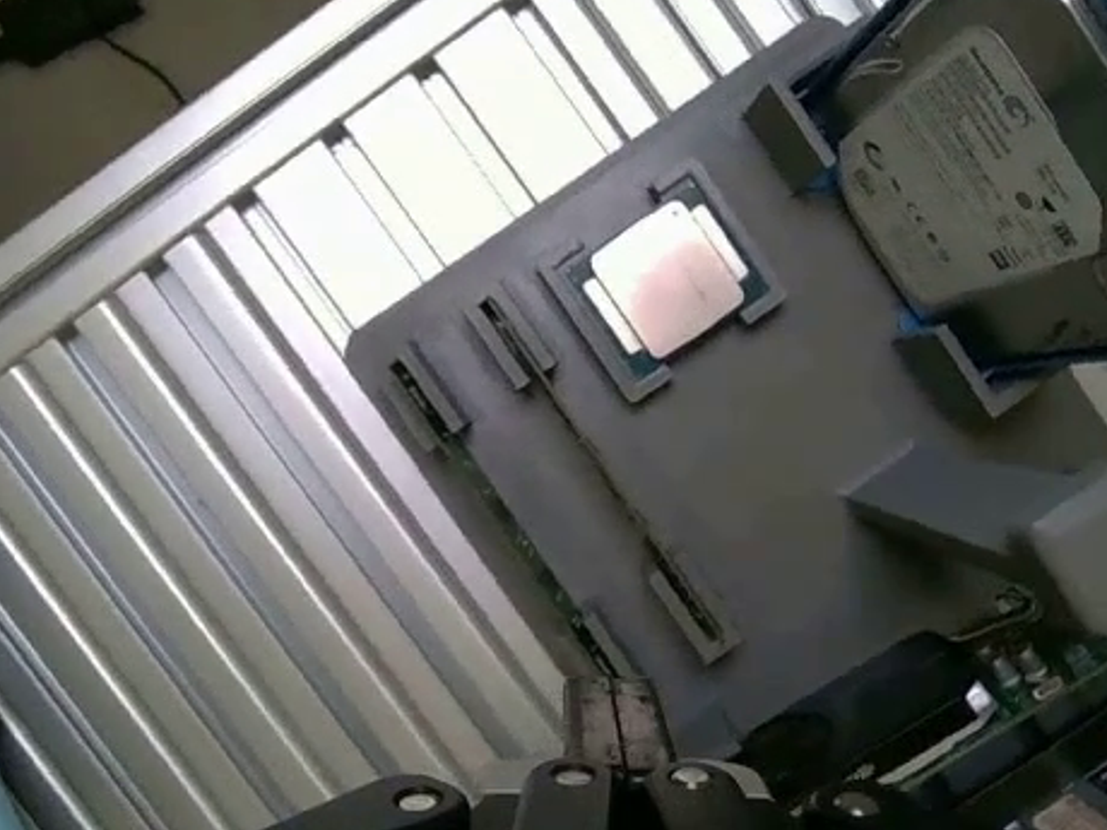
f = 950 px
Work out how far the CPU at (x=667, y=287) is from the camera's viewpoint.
31.4 cm

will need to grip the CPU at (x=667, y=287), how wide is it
4.4 cm

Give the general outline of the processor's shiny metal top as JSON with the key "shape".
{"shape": "roughly square with rounded corners"}

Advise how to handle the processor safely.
Hold it gently by its edges and avoid touching the contacts underneath.

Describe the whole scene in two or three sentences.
A grey fixture holding computer parts, including a processor and thin circuit boards in slots, sits on a ribbed metal surface. A hard drive with a pale label is held at the upper right, and a dark component with a green circuit board is at the lower right. The dark gripper jaws reach in from the bottom edge.

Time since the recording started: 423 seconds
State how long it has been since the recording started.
It has been 423 seconds since the recording started.

